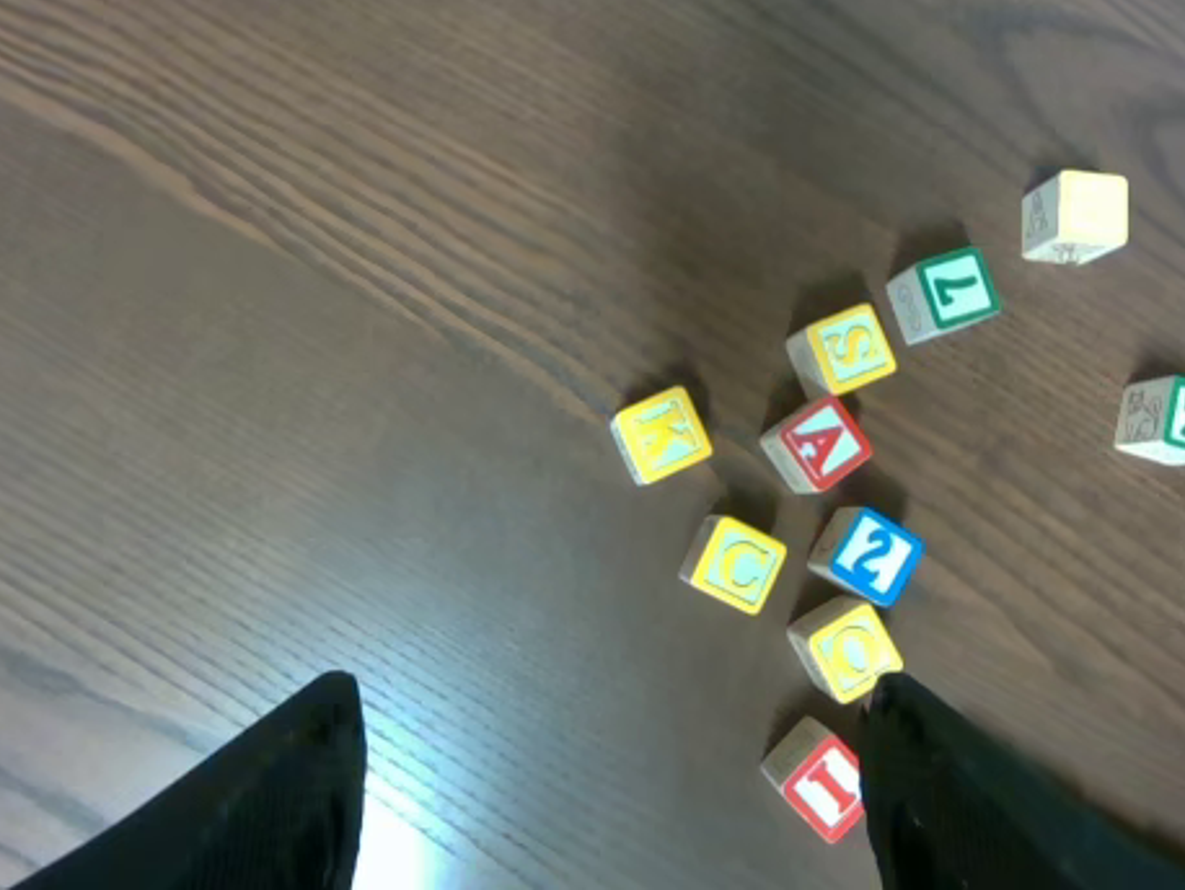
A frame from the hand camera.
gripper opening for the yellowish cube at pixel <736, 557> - 0.03 m
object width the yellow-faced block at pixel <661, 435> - 0.03 m
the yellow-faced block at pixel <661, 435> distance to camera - 0.33 m
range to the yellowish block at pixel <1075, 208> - 0.35 m
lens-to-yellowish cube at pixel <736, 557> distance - 0.33 m
